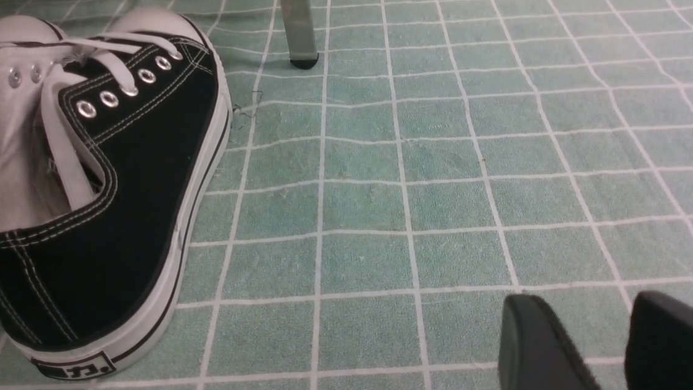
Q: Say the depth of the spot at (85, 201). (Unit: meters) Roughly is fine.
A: 0.25 m
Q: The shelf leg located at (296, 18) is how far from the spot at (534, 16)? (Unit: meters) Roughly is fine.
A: 0.20 m
